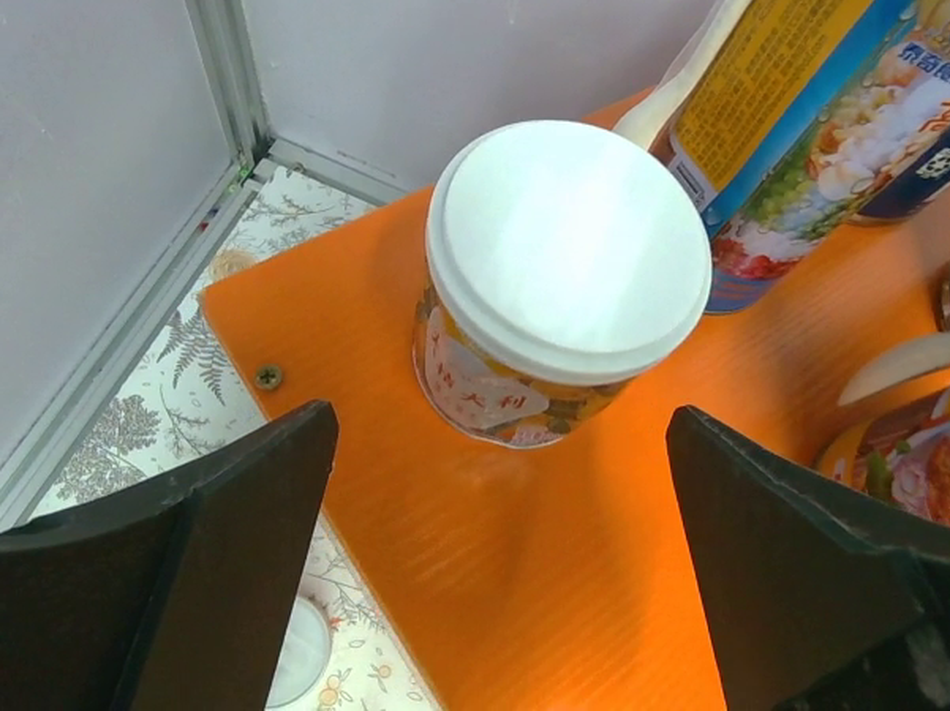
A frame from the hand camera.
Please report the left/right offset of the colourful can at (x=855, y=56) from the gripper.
Right: 3.0 inches
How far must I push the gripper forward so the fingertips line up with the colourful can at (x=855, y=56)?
1.9 inches
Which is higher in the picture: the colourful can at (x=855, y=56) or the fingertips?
The colourful can at (x=855, y=56)
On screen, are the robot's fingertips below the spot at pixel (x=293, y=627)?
No
